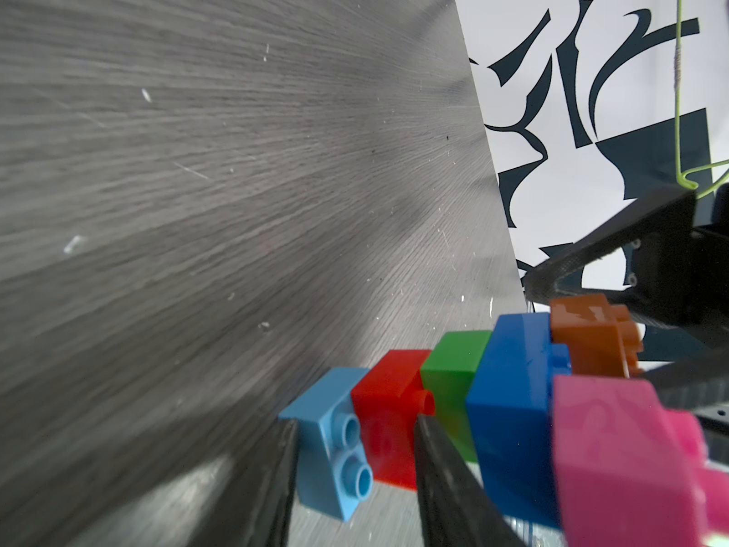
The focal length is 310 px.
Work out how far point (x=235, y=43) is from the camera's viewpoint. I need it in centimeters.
9.9 centimeters.

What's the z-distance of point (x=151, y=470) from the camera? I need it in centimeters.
6.5 centimeters.

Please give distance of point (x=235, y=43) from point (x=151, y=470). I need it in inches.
4.7 inches.

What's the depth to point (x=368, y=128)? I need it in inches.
6.9 inches.

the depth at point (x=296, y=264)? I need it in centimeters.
11.0 centimeters.

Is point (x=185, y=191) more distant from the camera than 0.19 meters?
No.

